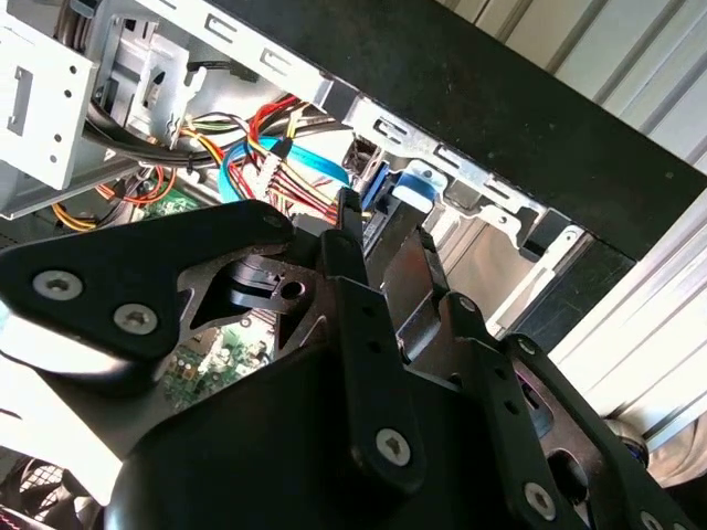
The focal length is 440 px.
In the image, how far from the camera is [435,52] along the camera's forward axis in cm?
14.2

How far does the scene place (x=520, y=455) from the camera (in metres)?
0.075

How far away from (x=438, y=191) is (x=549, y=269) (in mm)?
54

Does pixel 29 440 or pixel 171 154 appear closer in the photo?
pixel 29 440

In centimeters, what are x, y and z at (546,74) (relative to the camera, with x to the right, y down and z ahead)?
(6.3, -6.1, 14.0)

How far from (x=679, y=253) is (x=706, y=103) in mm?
108

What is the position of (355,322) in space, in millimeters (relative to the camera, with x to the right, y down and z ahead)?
(1, 12, 86)

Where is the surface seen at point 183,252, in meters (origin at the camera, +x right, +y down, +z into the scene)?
(-0.033, -0.002, 0.085)

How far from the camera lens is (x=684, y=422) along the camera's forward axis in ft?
1.261

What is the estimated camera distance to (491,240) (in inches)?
11.84

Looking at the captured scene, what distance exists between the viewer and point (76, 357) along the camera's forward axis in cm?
6.3

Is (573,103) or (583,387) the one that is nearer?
(573,103)

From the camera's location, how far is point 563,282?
169 millimetres

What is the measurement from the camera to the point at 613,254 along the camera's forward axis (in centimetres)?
16.1

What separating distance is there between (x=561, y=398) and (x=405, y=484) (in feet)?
0.206

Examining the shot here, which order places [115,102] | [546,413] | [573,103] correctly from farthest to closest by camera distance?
[115,102], [573,103], [546,413]

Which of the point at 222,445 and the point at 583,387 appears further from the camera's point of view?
the point at 583,387

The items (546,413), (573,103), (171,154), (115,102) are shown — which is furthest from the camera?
(115,102)

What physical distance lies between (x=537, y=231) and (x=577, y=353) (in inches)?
10.28

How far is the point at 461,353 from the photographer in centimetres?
10.2

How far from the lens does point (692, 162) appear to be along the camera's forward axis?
305 millimetres

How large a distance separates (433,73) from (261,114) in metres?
0.082

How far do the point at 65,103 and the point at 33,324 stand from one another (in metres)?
0.155
